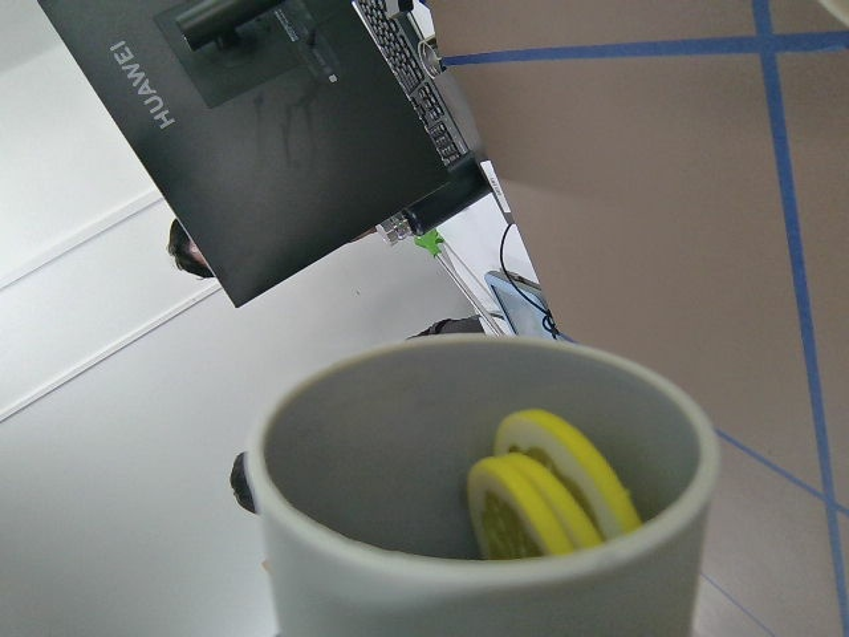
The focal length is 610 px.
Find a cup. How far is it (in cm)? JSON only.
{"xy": [361, 461], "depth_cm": 14.0}
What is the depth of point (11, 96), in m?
2.124
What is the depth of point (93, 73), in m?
0.687
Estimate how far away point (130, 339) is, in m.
2.486
